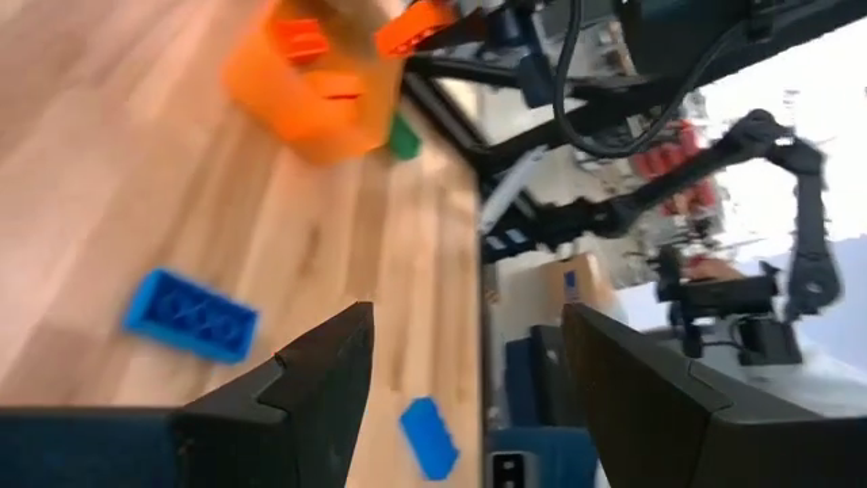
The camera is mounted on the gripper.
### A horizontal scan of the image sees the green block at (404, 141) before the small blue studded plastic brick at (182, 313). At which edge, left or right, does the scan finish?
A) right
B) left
B) left

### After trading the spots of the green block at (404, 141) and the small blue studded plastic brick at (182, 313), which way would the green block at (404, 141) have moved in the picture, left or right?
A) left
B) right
A) left

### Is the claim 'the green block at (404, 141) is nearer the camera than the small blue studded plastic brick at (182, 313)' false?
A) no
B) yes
B) yes

